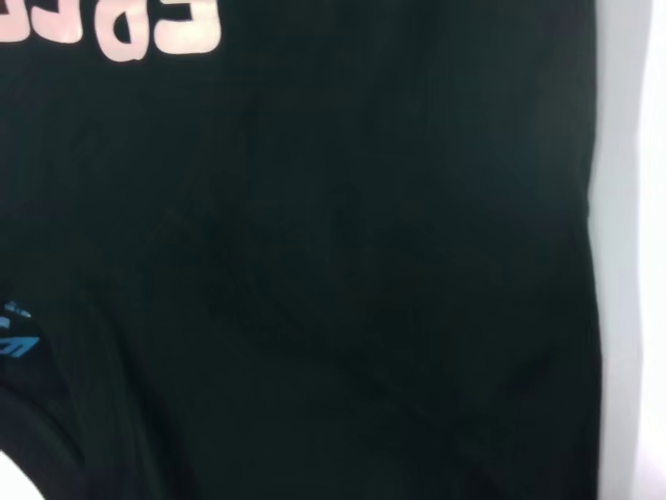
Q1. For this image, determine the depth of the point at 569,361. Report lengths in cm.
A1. 20.1cm.

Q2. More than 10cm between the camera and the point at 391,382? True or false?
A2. True.

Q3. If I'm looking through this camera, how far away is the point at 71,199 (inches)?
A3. 11.7in.

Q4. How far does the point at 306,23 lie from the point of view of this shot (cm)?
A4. 24.8cm.

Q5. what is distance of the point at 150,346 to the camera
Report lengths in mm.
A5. 268mm.

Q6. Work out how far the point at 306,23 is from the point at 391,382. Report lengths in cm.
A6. 14.1cm.

